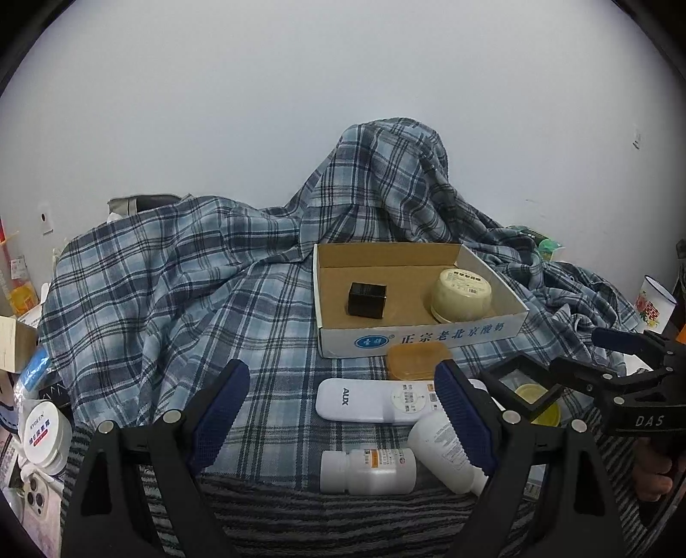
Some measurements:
The estimated depth of pixel (182, 383) from the camera is 18.6 centimeters.
The estimated depth of pixel (536, 205) from the camera is 54.6 centimeters.
The real-world distance between pixel (358, 305) and pixel (490, 89) is approximately 56.0 centimeters.
From the look of it, pixel (527, 158) is 47.6 centimeters from the camera.
Pixel (246, 190) is at a depth of 46.7 centimeters.
Between pixel (490, 89) and pixel (150, 274), the more distant from the lens is pixel (490, 89).
The photo places pixel (358, 305) at a depth of 29.0 centimeters.
